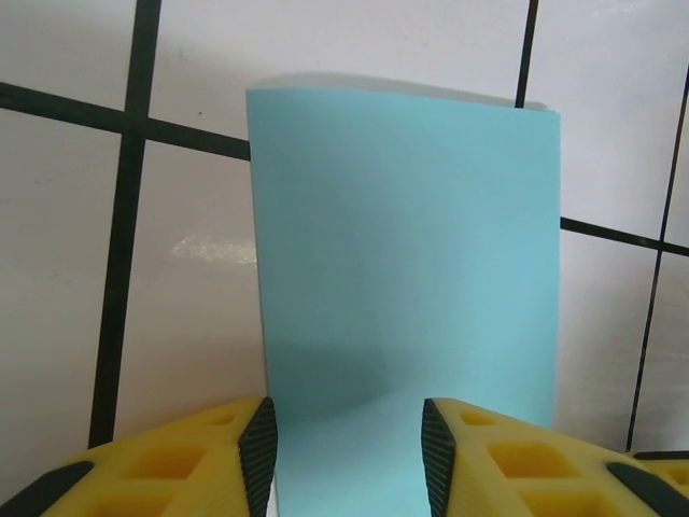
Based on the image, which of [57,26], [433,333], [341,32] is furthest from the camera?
[433,333]

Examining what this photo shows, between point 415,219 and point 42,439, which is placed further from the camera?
point 415,219

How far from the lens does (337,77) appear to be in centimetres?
9.5

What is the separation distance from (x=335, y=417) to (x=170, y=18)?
9.2 centimetres

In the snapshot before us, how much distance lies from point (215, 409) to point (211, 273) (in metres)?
0.027

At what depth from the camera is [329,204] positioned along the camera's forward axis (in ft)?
0.319

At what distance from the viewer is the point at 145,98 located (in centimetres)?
7.6

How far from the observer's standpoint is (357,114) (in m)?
0.098

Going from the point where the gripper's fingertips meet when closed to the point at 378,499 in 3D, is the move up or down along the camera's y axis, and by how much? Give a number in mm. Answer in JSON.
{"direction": "down", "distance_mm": 30}

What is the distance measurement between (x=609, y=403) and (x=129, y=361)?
0.177 metres

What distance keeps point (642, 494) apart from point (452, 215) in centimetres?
7.5

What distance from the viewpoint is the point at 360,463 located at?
109 millimetres

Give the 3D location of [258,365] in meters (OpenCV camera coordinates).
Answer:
(-0.018, 0.023, 0.093)

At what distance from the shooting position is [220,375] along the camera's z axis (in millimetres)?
88

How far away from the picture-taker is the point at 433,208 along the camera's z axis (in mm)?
112

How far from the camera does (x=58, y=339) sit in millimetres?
73

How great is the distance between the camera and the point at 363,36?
0.097 meters

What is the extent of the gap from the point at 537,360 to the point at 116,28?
145 millimetres

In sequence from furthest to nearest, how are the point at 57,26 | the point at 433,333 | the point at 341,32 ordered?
1. the point at 433,333
2. the point at 341,32
3. the point at 57,26

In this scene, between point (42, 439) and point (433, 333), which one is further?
point (433, 333)

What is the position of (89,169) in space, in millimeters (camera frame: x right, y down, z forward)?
(-44, -16, 73)

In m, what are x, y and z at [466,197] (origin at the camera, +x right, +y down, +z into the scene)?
(0.034, -0.018, 0.118)

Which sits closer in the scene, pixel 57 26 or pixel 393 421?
pixel 57 26

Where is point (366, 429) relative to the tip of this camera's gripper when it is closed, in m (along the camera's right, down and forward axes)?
(0.005, 0.009, 0.015)

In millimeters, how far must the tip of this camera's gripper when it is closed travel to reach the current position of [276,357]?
21

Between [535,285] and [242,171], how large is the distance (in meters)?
0.101

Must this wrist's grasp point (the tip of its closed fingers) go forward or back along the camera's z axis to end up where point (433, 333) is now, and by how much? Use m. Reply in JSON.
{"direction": "forward", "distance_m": 0.023}
